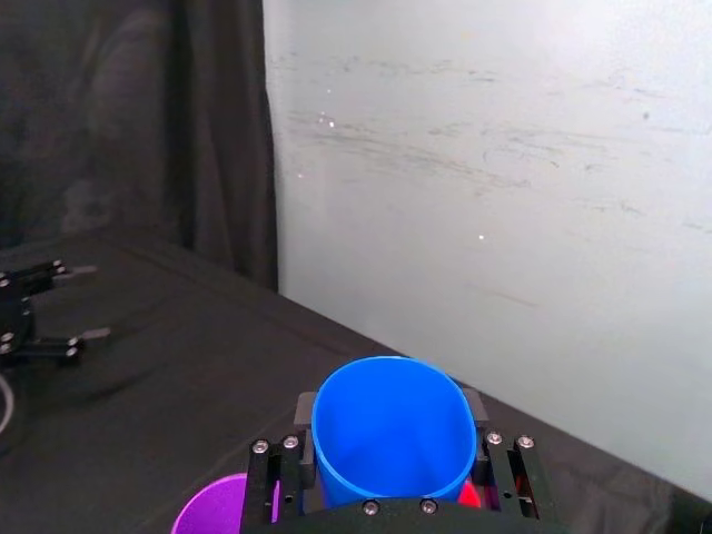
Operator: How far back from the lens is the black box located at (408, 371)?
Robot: This image doesn't seem to have a black box in it.
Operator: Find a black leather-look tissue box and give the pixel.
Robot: I don't see the black leather-look tissue box anywhere in the frame.
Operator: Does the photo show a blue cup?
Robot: Yes
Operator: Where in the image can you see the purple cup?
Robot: (216, 506)
